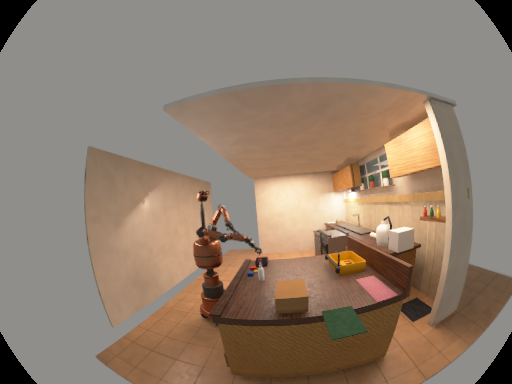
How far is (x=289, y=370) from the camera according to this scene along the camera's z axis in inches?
39.64

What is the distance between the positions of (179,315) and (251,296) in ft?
5.631

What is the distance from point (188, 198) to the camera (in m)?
4.640

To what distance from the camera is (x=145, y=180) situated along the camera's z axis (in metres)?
2.937

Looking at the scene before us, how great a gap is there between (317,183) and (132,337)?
20.527 ft

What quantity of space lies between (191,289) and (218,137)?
312.2 cm

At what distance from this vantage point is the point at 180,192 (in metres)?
4.244

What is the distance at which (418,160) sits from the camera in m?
1.552

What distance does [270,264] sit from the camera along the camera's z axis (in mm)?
2398

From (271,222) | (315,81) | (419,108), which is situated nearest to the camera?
(315,81)

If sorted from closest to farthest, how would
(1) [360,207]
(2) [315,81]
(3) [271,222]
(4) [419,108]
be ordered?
1. (2) [315,81]
2. (4) [419,108]
3. (1) [360,207]
4. (3) [271,222]

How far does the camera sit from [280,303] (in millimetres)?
1155

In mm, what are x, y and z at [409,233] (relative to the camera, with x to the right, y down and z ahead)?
(2079, 562, 1691)

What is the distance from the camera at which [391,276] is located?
46.62 inches

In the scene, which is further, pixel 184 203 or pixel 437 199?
pixel 184 203

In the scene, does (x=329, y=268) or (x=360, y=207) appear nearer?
(x=329, y=268)

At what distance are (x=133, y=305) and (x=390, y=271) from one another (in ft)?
11.917

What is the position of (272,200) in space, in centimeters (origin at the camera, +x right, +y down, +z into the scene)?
(56.2, 29.0, 596.3)

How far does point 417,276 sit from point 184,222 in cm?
523.9

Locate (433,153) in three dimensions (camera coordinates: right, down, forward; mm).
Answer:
(2053, -445, 1250)

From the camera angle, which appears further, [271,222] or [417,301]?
[271,222]

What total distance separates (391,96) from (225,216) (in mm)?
2478

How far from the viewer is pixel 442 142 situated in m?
1.023
